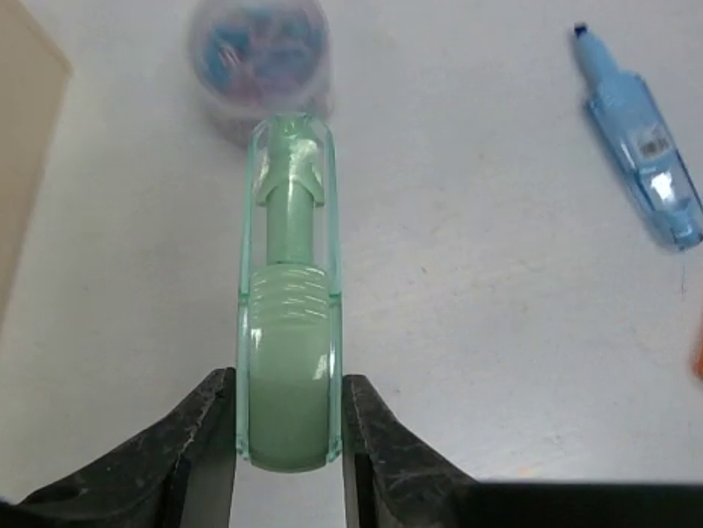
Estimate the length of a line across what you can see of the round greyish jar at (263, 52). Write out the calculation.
True size ≈ 5.8 cm
Opposite edges: (195, 75), (329, 31)
Size in pixels = sqrt((329 - 195)^2 + (75 - 31)^2) = 141 px
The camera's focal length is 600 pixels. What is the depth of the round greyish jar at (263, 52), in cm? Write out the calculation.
Distance = focal length * true size / size in pixels = 600 * 5.8 / 141 = 24.7 cm
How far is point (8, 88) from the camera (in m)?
0.25
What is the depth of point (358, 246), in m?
0.28
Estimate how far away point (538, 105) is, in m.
0.29
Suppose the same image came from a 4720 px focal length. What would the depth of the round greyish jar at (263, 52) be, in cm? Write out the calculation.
Distance = focal length * true size / size in pixels = 4720 * 5.8 / 141 = 194.2 cm
